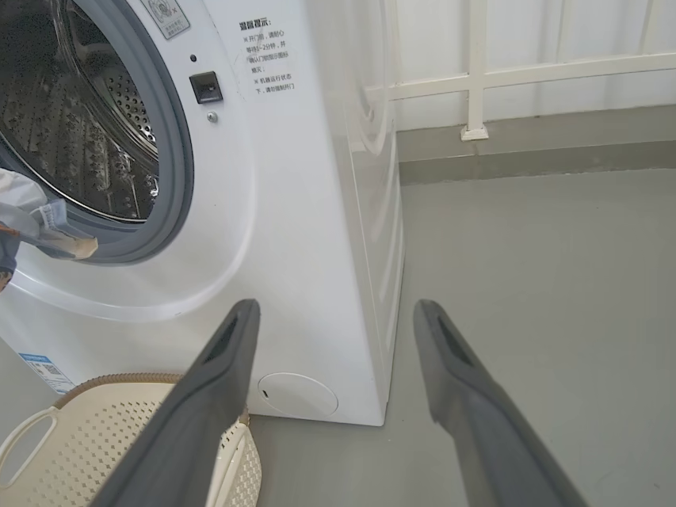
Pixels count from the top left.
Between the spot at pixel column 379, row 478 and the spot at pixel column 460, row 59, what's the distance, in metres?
Approximately 0.924 m.
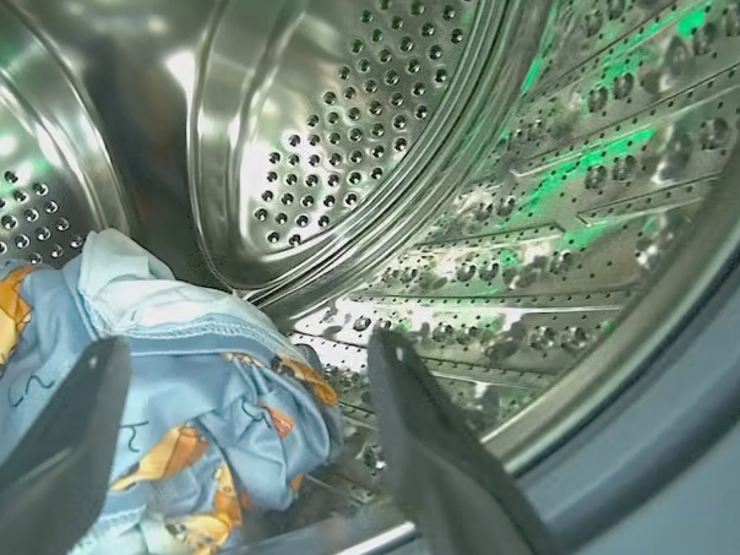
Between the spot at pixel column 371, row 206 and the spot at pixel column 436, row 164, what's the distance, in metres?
Approximately 0.057 m.
